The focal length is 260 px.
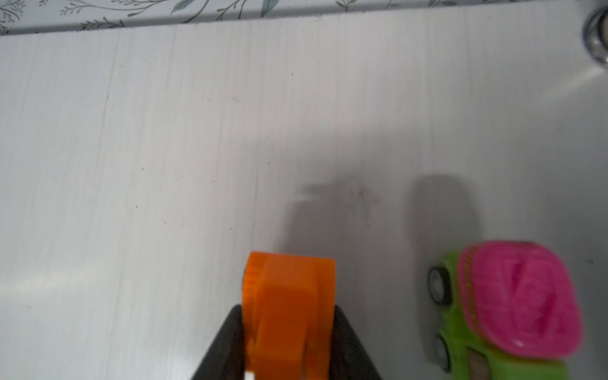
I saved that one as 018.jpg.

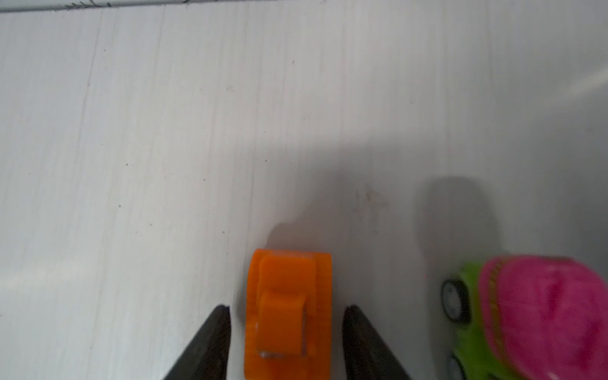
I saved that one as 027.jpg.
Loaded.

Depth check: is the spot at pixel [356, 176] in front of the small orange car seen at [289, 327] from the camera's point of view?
nope
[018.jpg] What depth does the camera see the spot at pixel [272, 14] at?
8.0 inches
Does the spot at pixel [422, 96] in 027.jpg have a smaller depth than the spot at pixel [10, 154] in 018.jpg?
yep
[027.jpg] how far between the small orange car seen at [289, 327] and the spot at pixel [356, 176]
2.3 inches
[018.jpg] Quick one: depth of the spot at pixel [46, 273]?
4.9 inches
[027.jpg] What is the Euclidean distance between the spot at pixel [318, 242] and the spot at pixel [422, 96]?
2.8 inches
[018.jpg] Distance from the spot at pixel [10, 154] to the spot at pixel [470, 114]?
9.5 inches
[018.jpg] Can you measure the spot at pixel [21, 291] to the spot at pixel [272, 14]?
9.1 inches
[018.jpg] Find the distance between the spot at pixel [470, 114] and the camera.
4.6 inches
